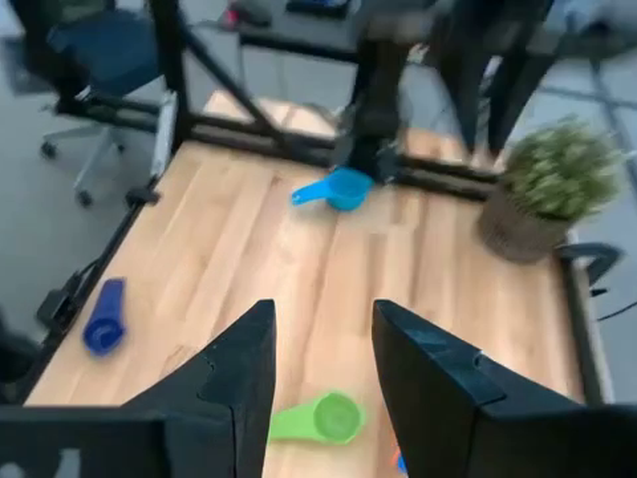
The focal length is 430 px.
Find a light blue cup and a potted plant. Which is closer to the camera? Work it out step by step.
Light blue cup: pixel (343, 187), depth ≈ 77.2 cm
Potted plant: pixel (555, 186), depth ≈ 59.7 cm
Compare the depths: 59.7 < 77.2
Closer to the camera: potted plant
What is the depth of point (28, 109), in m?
2.192
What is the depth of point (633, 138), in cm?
254.4
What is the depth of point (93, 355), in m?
0.586
